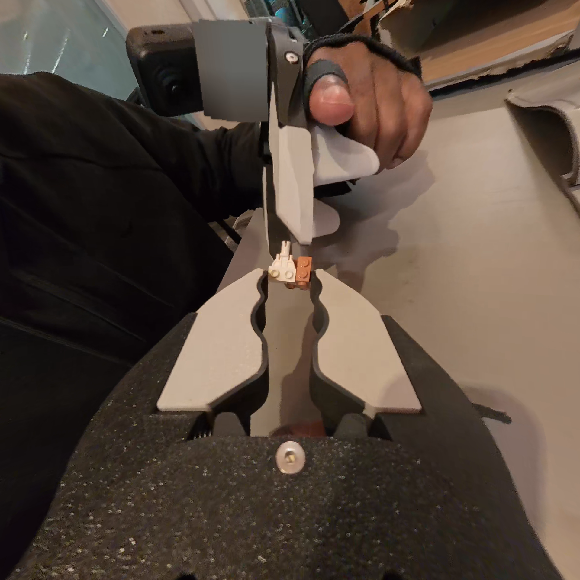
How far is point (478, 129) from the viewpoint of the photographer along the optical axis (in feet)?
0.739

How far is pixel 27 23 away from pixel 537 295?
3.374 m

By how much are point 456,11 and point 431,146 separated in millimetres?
364

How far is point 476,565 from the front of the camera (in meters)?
0.038

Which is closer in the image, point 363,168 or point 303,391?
point 363,168

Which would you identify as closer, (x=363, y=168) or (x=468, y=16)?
(x=363, y=168)

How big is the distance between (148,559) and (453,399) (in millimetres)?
73

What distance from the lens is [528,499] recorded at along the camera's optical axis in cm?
9.6

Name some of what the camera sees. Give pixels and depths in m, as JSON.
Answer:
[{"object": "table", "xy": [470, 282], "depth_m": 0.154}]

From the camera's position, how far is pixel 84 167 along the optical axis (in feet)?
0.782

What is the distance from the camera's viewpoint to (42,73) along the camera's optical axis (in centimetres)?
24.7

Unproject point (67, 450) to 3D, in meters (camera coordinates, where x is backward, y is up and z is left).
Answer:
(-0.191, -0.126, 0.174)

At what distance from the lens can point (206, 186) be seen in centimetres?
36.1

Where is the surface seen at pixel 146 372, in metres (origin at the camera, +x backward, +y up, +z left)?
(-0.071, -0.024, 0.042)

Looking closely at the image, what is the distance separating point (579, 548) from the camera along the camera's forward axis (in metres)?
0.085

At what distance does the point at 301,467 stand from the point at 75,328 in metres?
0.244

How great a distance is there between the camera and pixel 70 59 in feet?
6.500

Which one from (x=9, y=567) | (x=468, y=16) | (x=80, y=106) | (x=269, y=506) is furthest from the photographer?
(x=468, y=16)
